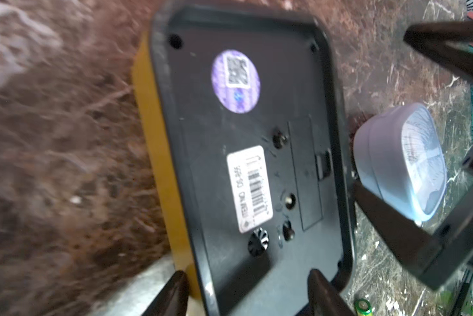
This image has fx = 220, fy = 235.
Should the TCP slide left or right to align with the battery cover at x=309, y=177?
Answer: right
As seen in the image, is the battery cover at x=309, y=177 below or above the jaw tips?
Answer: above
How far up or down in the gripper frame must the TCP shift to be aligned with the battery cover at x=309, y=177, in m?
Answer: up by 0.026m
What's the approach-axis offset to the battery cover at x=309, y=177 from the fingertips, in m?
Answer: 0.038m
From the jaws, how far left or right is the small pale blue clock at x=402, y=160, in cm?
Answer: right by 12.4cm
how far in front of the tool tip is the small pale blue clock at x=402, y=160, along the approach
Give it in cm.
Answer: 9.1cm
